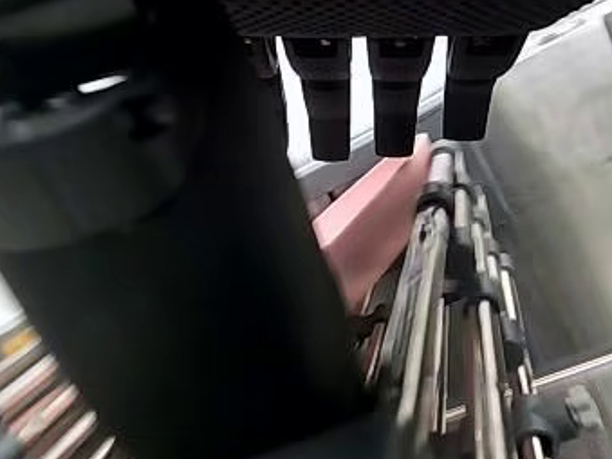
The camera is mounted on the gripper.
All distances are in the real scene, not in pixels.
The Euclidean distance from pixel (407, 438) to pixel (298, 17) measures 5.7 centimeters.
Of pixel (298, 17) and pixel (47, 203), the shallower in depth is pixel (47, 203).
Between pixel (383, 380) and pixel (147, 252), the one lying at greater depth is pixel (383, 380).
